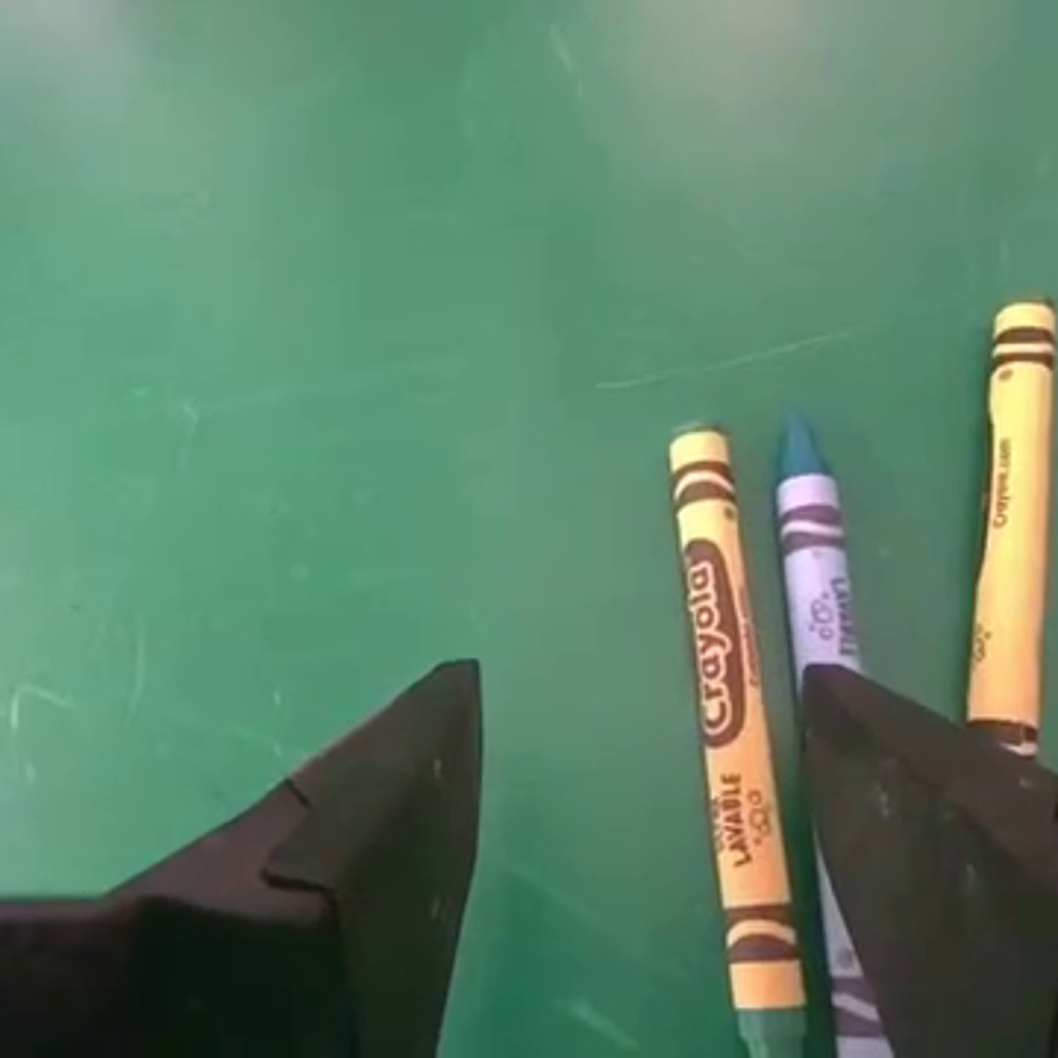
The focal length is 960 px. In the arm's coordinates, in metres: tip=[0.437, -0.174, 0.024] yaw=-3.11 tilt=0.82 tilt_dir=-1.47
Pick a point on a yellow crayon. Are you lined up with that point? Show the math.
Yellow crayon: pixel (1009, 592)
Going straight down, the gripper lands at: (645, 750)
Gap right in the picture ≈ 0.049 m
Gap up in the picture ≈ 0.018 m
Picture right, in the arm's axes = (cos(yaw), sin(yaw)) = (cos(-3.11), sin(-3.11)) = (-1.000, -0.032)
Picture up, in the arm's axes = (-sin(yaw), cos(yaw)) = (0.032, -1.000)
Move = gap right · picture right + gap up · picture up = 0.049 · (-1.000, -0.032) + 0.018 · (0.032, -1.000) = (-0.048, -0.020) m
Target = tip + move = (0.437, -0.174) + (-0.048, -0.020) = (0.389, -0.194) m
Length of the move = √((-0.048)² + (-0.020)²) = 0.052 m
Lined up (within 0.02 m)? 0.052 ≥ 0.02, so no
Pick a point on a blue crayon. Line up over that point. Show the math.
Blue crayon: pixel (806, 486)
Going straight down, the gripper lands at: (645, 750)
Gap right in the picture ≈ 0.024 m
Gap up in the picture ≈ 0.035 m
Picture right, in the arm's axes = (cos(yaw), sin(yaw)) = (cos(-3.11), sin(-3.11)) = (-1.000, -0.032)
Picture up, in the arm's axes = (-sin(yaw), cos(yaw)) = (0.032, -1.000)
Move = gap right · picture right + gap up · picture up = 0.024 · (-1.000, -0.032) + 0.035 · (0.032, -1.000) = (-0.023, -0.036) m
Target = tip + move = (0.437, -0.174) + (-0.023, -0.036) = (0.414, -0.210) m
Length of the move = √((-0.023)² + (-0.036)²) = 0.043 m
Lined up before moving (within 0.02 m)? 0.043 ≥ 0.02, so no
